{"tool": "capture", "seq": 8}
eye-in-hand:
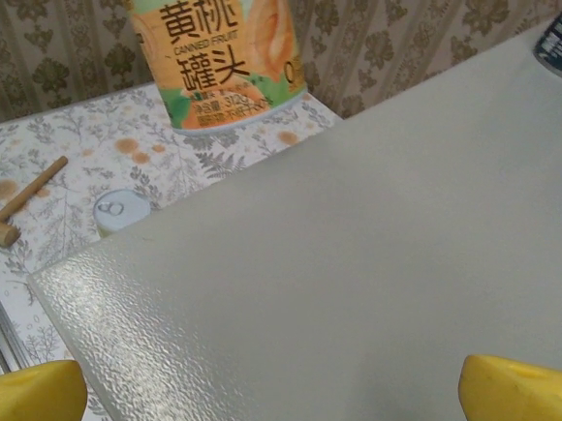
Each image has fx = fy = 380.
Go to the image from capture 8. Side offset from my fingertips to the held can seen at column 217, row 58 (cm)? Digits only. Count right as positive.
-2.1
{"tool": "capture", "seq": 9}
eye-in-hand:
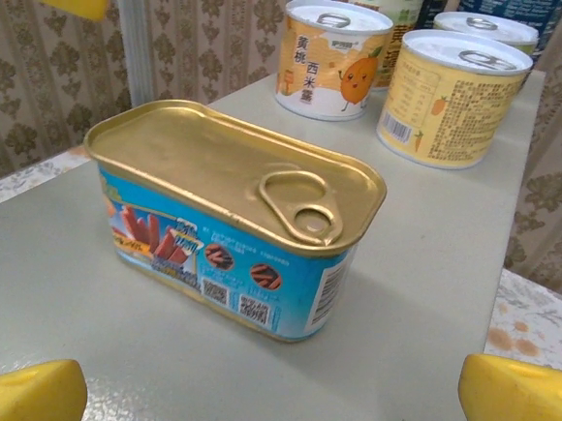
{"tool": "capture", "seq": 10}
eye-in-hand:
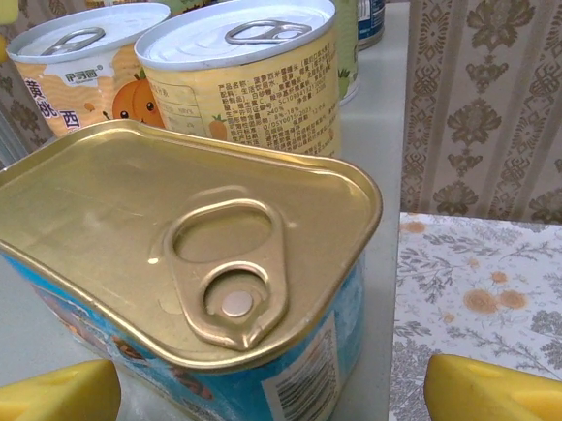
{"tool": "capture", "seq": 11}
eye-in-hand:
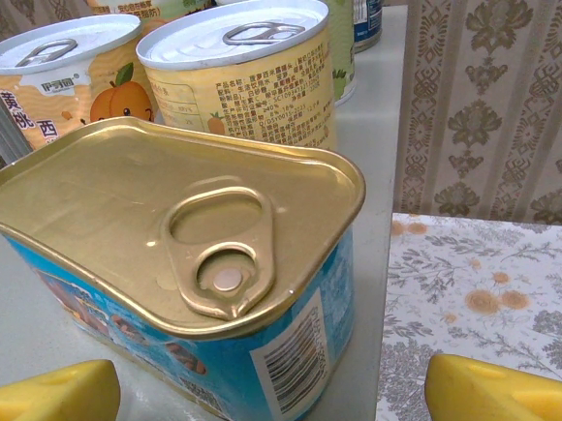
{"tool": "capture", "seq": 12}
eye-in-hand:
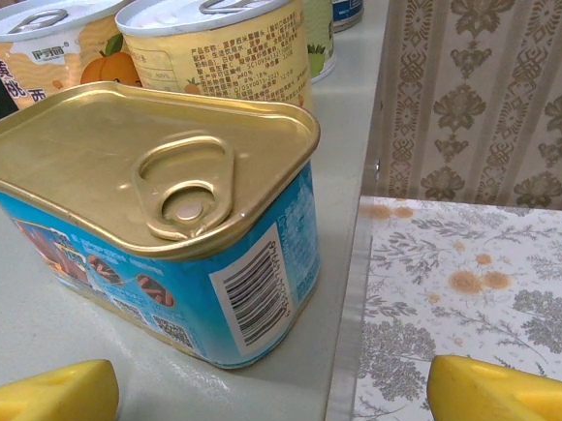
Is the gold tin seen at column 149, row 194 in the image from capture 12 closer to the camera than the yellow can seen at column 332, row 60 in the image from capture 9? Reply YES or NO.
YES
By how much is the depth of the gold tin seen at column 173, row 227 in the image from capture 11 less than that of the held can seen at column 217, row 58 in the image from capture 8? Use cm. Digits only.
7.6
